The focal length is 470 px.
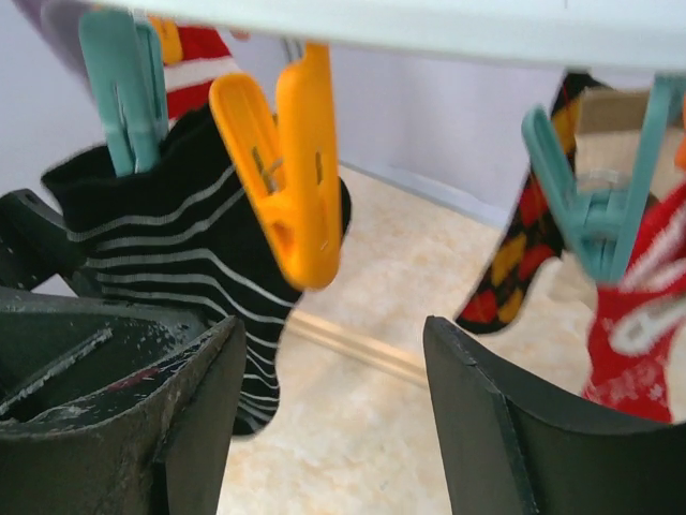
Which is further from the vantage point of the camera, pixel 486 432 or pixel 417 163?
pixel 417 163

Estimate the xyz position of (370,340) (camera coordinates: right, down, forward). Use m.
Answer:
(0.035, 0.106, 0.593)

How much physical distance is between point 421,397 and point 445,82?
1.430 feet

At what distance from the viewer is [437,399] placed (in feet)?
0.42

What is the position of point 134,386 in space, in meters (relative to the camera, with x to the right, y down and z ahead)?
(-0.040, 0.025, 0.088)

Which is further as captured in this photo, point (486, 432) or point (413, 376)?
point (413, 376)

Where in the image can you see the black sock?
(174, 247)

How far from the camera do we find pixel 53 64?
59.0 cm

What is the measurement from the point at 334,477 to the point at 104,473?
1.548 ft

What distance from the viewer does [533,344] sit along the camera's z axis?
54.9cm

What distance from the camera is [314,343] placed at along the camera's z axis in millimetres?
616

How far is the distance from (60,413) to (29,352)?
0.12 m

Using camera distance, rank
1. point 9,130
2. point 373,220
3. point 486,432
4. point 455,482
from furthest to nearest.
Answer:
point 373,220 → point 9,130 → point 455,482 → point 486,432

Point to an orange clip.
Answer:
(292, 172)

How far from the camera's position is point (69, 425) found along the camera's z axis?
6.7 cm

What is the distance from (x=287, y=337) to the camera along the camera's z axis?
63.3cm

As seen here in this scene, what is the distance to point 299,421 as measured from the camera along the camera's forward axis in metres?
0.54

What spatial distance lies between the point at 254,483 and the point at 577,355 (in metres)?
0.39

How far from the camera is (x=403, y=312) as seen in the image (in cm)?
62.3
